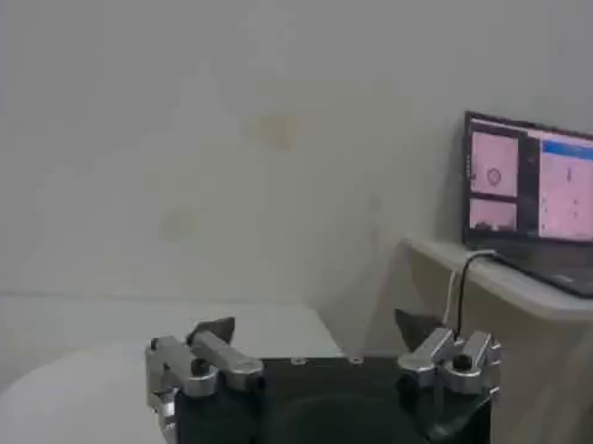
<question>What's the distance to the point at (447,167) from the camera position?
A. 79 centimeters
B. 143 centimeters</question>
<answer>A</answer>
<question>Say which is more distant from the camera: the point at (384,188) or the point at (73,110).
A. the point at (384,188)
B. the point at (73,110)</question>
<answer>A</answer>
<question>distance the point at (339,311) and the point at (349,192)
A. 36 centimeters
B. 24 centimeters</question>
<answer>B</answer>
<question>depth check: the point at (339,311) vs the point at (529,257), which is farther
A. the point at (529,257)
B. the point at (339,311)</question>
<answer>B</answer>
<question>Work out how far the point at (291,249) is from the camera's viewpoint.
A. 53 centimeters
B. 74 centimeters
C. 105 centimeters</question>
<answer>B</answer>
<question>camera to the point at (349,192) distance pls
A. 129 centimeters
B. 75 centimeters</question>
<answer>B</answer>
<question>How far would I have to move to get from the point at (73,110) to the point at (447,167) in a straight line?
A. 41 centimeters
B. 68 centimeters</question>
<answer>B</answer>
